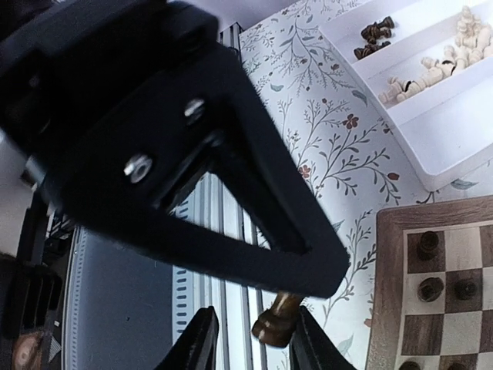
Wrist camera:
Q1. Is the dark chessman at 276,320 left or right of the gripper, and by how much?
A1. 8 mm to the right.

